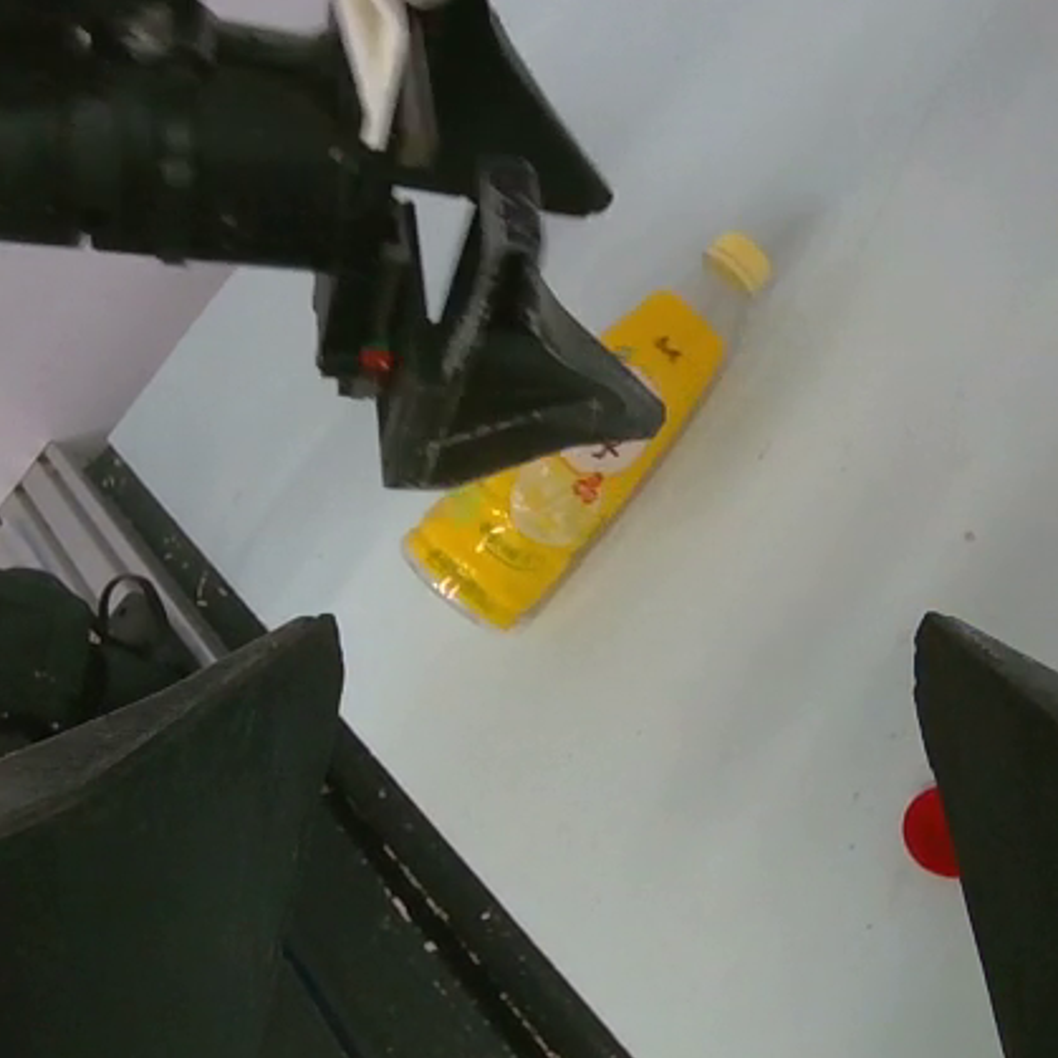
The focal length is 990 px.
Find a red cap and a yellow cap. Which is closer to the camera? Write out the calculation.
Red cap: pixel (920, 844), depth ≈ 35.9 cm
Yellow cap: pixel (736, 253), depth ≈ 49.0 cm
Compare the depths: 35.9 < 49.0
Closer: red cap
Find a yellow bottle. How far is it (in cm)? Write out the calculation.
Position in the image: (496, 544)
Endpoints: (446, 596), (769, 269)
Span in pixels = √((769 − 446)² + (596 − 269)²) = 460 px
Actual span ≈ 22.3 cm
Distance from the camera = focal length × actual span ÷ span in pixels = 990 × 22.3 ÷ 460 = 48.0 cm
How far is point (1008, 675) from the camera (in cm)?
11.4
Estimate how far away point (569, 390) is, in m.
0.265
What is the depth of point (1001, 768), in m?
0.114
